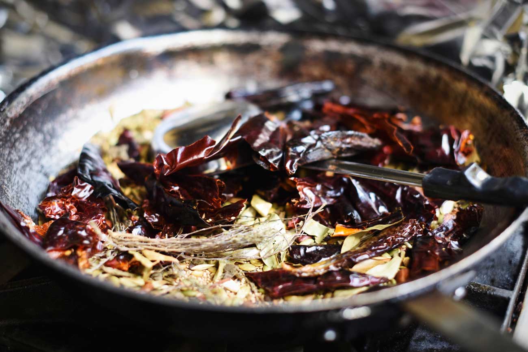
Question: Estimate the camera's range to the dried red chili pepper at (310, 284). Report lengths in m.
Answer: 0.289

